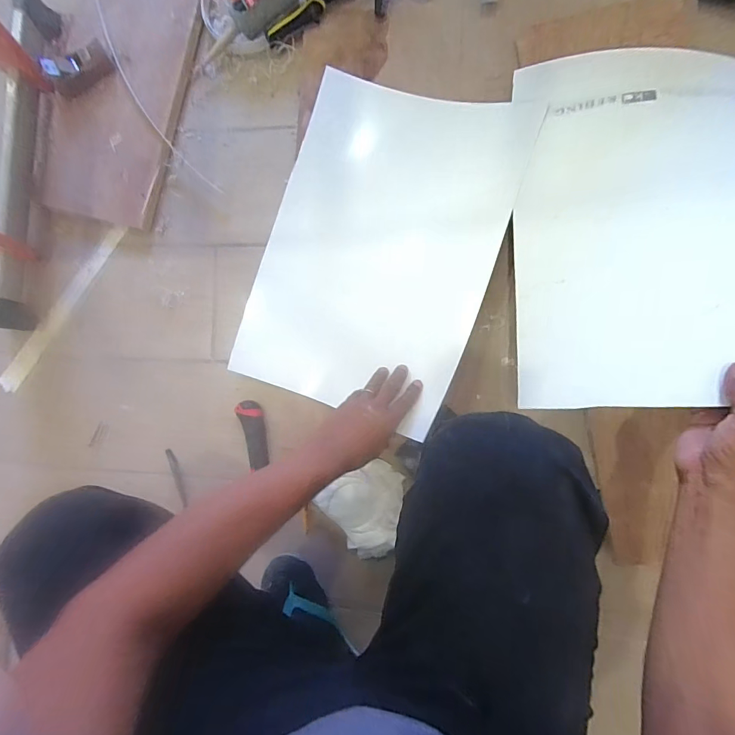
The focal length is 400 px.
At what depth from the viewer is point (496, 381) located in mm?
626

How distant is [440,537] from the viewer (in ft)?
0.985

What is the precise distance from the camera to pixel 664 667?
333 millimetres

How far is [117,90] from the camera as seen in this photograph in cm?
68.8

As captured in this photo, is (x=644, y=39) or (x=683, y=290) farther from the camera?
(x=644, y=39)

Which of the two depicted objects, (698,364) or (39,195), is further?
(39,195)

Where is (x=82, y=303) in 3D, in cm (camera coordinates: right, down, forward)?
(-49.8, -11.2, 69.6)

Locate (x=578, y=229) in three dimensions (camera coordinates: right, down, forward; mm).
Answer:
(278, -181, 524)

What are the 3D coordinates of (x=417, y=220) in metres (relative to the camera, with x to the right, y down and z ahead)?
(0.079, -0.230, 0.621)

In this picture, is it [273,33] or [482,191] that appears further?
[273,33]

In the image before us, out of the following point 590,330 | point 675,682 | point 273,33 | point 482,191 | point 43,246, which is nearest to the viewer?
point 675,682

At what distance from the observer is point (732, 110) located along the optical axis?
0.490 meters

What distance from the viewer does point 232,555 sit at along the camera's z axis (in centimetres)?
34.1

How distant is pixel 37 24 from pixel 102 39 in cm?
12.1

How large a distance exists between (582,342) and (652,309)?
7.9 centimetres

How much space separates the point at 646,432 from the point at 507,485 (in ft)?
1.336

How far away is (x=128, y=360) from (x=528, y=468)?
0.669 metres

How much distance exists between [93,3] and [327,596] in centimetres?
110.5

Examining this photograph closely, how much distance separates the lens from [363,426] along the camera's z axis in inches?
19.98

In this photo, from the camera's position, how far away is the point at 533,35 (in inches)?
24.37

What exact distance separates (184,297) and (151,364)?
0.129 metres

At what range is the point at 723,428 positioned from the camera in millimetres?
362

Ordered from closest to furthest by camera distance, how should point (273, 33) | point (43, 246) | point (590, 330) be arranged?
1. point (590, 330)
2. point (273, 33)
3. point (43, 246)
